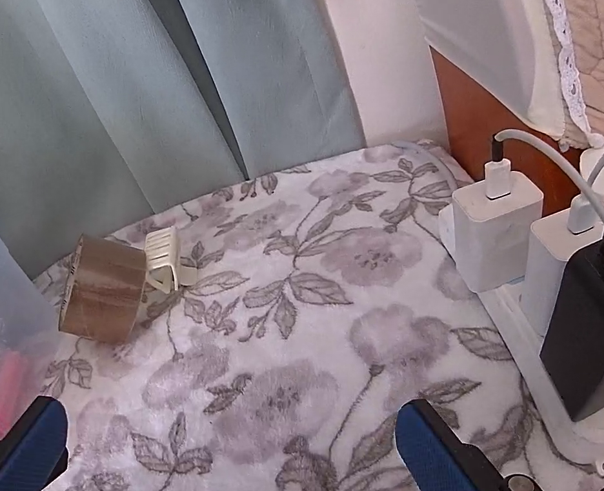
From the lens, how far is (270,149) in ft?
1.318

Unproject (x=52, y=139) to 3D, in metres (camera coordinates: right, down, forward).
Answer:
(-0.255, -0.120, 0.348)

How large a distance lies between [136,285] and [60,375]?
122mm

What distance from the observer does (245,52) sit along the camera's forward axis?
327 mm

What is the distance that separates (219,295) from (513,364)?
22.1 centimetres

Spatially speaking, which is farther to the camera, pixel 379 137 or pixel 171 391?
pixel 379 137

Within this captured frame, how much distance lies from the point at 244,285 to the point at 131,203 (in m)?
0.203

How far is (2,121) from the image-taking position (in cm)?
31.2

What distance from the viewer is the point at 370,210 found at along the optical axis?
0.331 m

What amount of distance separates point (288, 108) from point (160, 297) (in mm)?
218

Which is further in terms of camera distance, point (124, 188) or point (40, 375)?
point (124, 188)

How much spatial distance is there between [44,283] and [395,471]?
1.583ft

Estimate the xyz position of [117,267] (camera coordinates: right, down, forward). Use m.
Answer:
(-0.139, 0.015, 0.278)

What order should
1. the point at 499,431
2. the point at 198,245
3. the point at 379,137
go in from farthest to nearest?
the point at 379,137 > the point at 198,245 > the point at 499,431

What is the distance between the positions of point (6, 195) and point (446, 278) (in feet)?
1.494

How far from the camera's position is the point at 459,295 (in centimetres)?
23.4

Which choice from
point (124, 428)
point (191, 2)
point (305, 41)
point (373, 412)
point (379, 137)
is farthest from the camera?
point (379, 137)

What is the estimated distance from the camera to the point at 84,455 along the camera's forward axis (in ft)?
0.714

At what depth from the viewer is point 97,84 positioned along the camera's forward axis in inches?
12.17

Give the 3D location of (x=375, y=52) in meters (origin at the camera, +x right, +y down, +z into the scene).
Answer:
(0.081, -0.193, 0.362)

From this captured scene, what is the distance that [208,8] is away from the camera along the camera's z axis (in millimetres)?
288

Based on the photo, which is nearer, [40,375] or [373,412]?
[373,412]

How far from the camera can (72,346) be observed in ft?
1.047
